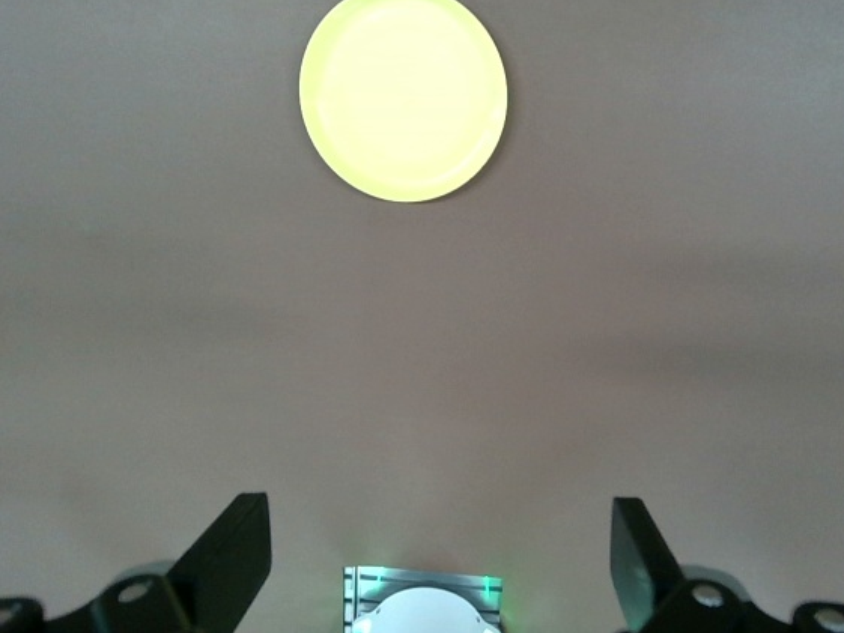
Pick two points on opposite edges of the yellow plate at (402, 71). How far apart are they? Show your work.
True span ~ 18.4 cm
Edge pixels: (300, 92), (506, 92)
Span in pixels = 506 - 300 = 206 px
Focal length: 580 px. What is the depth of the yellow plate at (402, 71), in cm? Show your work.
Depth = focal length * true span / span in pixels = 580 * 18.4 / 206 = 51.8 cm
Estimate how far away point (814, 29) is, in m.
0.504
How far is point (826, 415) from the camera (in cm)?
62.6
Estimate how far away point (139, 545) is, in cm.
70.3
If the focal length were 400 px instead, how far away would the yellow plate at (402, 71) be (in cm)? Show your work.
Depth = focal length * true span / span in pixels = 400 * 18.4 / 206 = 35.7 cm
